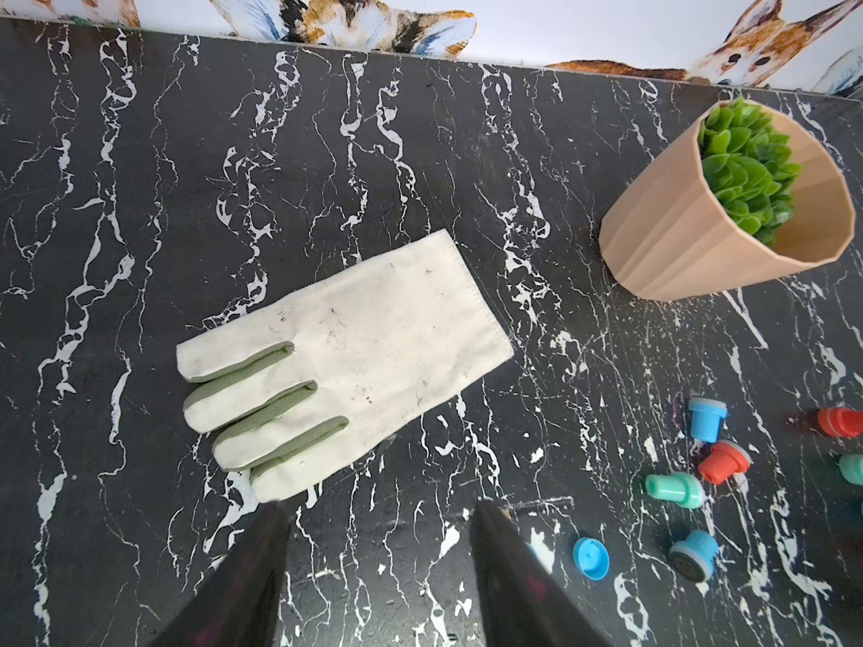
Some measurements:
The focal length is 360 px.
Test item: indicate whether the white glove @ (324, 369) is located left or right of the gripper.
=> left
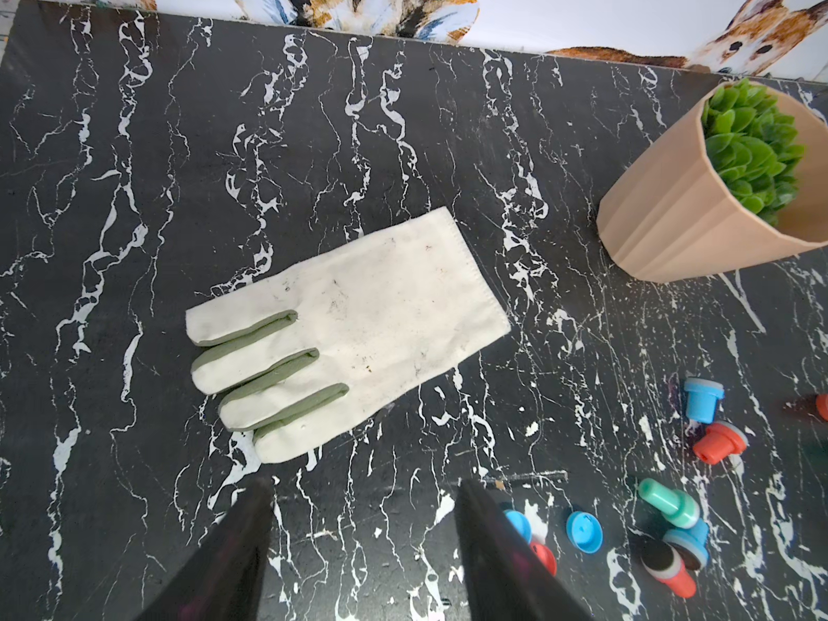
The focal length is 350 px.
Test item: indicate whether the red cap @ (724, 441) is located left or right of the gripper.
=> right
